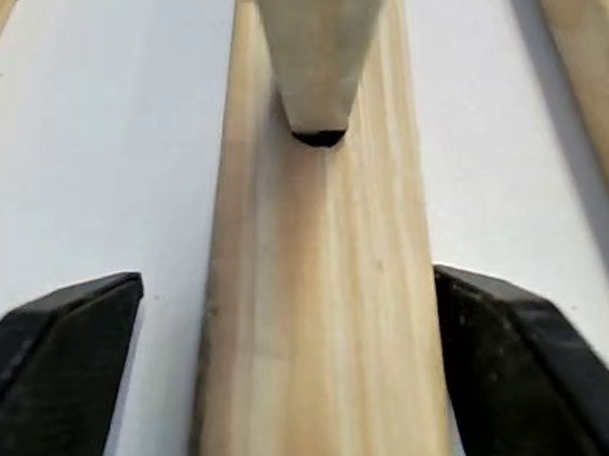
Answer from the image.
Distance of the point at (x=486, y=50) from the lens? 13.3 cm
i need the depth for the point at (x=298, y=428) 7.3 cm
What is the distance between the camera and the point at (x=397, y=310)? 8.0 cm
